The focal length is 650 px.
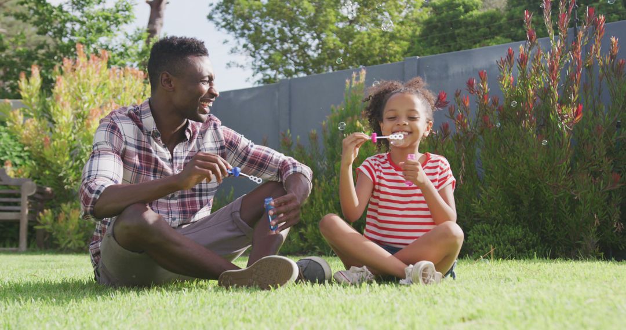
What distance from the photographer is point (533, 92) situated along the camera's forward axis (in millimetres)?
5371

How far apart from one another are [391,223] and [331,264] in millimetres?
1612

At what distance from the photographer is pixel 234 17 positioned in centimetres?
2666

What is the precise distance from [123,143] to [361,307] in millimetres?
1579

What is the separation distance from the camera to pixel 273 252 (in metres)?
3.13

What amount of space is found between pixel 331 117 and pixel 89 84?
3.36 meters

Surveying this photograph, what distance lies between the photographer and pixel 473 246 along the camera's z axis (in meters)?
5.24

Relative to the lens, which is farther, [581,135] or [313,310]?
[581,135]

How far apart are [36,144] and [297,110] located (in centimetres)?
341

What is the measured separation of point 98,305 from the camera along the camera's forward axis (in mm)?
2506

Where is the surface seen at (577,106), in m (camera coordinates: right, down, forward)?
(2.13, -0.47, 5.20)

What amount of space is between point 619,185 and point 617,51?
1131 millimetres

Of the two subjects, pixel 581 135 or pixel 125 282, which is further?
pixel 581 135

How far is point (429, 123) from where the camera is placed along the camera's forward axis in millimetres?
3615

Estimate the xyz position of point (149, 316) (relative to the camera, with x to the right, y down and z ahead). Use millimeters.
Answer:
(-563, 525, 2227)

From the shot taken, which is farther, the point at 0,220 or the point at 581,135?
the point at 0,220

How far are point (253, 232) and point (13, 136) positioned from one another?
23.1ft

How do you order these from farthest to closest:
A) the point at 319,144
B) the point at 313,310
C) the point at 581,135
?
the point at 319,144, the point at 581,135, the point at 313,310

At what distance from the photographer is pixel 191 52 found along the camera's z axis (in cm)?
341

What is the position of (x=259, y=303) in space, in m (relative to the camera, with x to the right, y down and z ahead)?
(-0.19, 0.51, 2.36)

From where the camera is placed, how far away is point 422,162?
3.38 metres

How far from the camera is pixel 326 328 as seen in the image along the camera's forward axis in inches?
74.9

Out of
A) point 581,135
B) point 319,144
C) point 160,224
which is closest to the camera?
point 160,224
